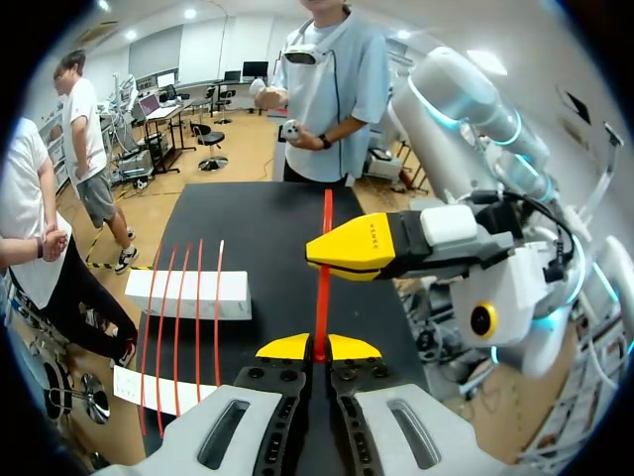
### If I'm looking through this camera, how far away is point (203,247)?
525 mm

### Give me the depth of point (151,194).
1658 mm

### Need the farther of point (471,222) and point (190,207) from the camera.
Point (190,207)

